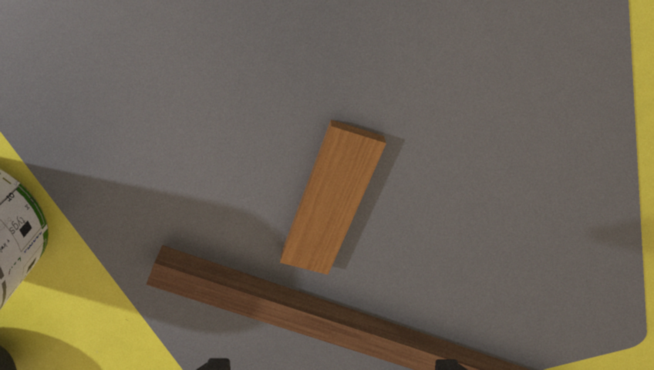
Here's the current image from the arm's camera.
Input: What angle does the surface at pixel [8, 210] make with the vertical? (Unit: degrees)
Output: 0°.
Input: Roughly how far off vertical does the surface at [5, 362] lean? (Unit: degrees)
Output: 20°.
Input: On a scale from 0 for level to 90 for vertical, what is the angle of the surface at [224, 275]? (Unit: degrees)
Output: 90°.
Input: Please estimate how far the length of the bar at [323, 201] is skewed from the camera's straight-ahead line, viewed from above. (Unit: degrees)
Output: 21°.
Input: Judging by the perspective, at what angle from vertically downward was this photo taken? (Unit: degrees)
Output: 30°.
